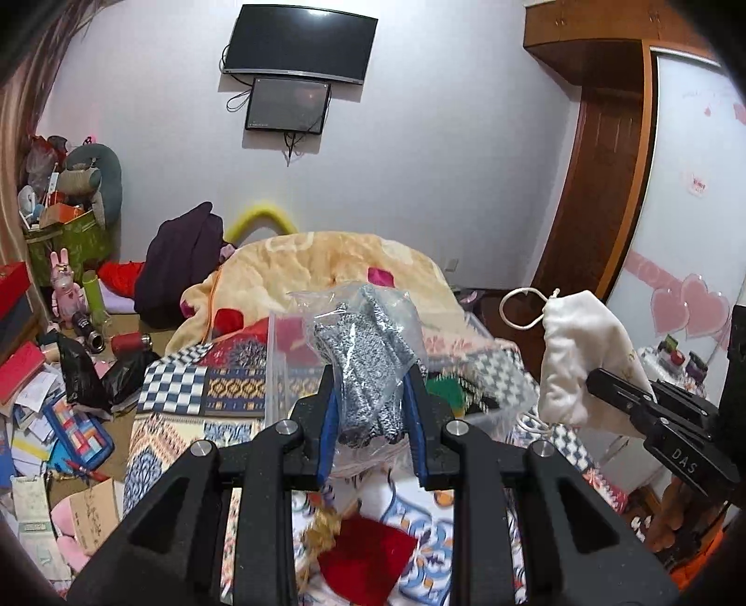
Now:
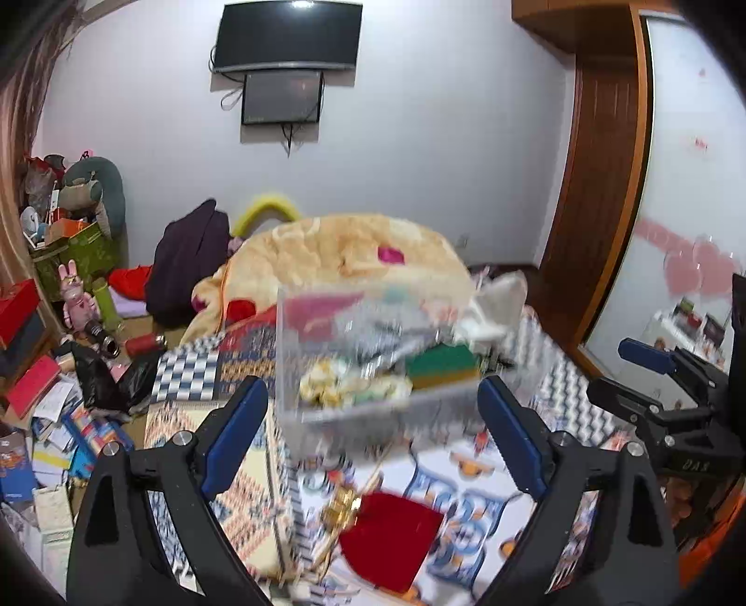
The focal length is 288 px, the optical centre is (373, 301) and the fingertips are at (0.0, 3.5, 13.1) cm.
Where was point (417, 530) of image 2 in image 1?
[392, 553]
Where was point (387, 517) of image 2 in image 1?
[364, 540]
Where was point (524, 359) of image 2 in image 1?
[505, 394]
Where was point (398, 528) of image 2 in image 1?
[373, 551]
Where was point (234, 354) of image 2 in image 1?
[222, 370]
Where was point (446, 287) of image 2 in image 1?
[433, 313]
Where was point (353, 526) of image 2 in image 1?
[332, 547]
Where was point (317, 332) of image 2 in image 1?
[304, 354]
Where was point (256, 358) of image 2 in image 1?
[244, 376]
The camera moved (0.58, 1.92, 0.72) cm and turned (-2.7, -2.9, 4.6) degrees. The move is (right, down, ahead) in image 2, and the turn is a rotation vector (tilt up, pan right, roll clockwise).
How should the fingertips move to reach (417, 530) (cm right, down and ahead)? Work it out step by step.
In image 1: (392, 553)
Lens distortion: too large to triangulate
Depth ≈ 15.9 cm
Right of the camera ≈ 3.2 cm
Down from the camera ≈ 16.9 cm
From the fingertips = (right, down, depth) - fingertips = (3.2, 16.9, 15.9) - (0.0, 3.5, 13.1) = (3.2, 13.4, 2.8) cm
Between the fingers? no
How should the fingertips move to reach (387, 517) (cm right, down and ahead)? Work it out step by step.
In image 1: (364, 540)
Lens distortion: too large to triangulate
Depth ≈ 16.4 cm
Right of the camera ≈ 1.0 cm
Down from the camera ≈ 15.7 cm
From the fingertips = (right, down, depth) - fingertips = (1.0, 15.7, 16.4) - (0.0, 3.5, 13.1) = (1.0, 12.2, 3.3) cm
Between the fingers? no
